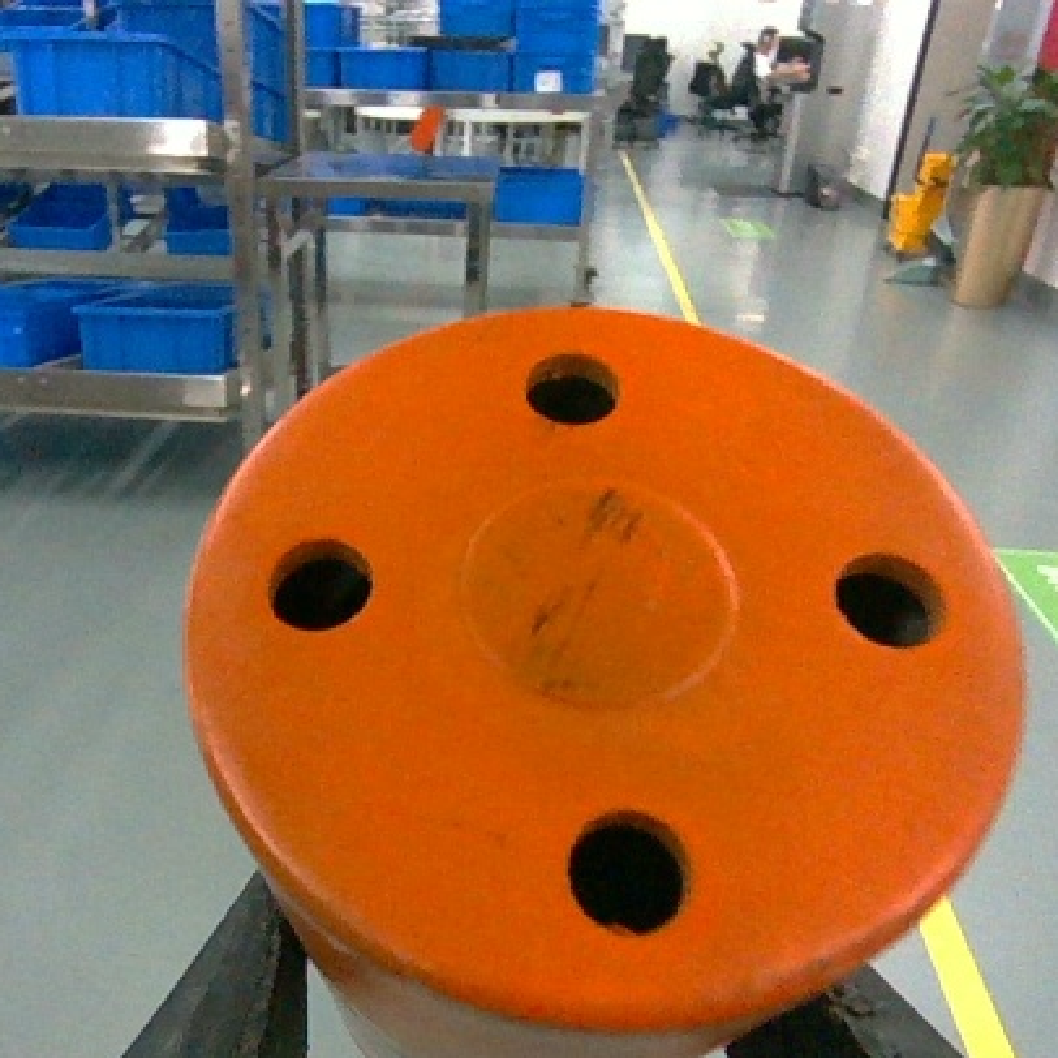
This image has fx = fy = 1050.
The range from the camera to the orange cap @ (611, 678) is 65 mm.
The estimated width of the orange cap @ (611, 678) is 50 mm.
